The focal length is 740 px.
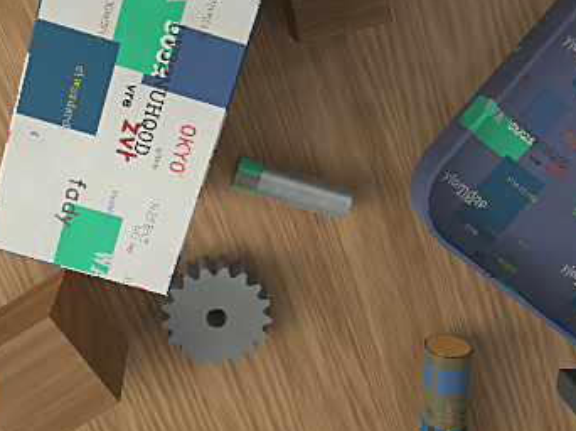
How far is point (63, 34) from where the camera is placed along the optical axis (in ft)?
0.662

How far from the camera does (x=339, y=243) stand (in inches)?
13.23

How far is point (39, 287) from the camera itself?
1.050 feet

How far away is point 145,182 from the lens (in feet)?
0.722

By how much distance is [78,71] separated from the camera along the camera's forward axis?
0.206 metres

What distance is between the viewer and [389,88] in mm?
314

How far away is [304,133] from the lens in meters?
0.316

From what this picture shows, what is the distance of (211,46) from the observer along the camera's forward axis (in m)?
0.208
